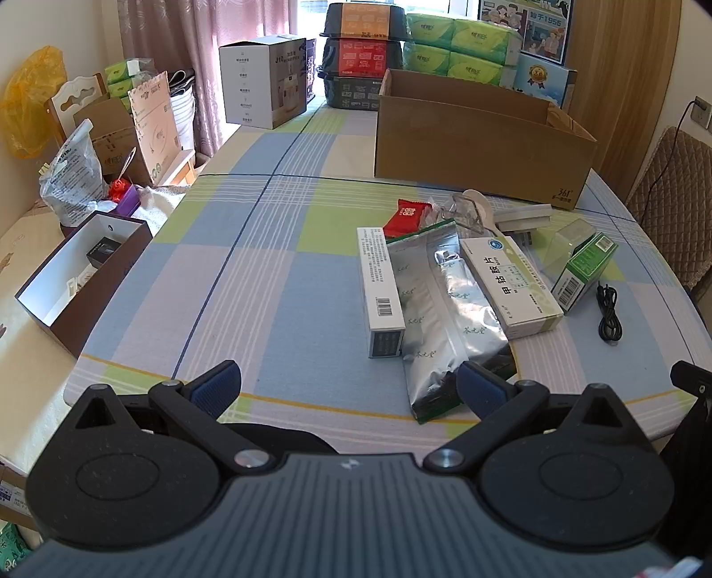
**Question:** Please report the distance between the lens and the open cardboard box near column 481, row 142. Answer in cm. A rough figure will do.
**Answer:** Approximately 40cm

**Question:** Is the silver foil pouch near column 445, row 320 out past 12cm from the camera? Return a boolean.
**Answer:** True

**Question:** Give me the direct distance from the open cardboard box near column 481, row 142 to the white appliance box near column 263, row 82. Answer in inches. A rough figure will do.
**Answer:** Approximately 16in

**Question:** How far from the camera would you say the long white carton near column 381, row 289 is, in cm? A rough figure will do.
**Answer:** Approximately 27cm

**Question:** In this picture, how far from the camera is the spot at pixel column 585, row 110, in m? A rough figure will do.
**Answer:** Approximately 0.70m

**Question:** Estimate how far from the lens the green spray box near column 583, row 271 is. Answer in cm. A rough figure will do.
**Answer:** Approximately 26cm

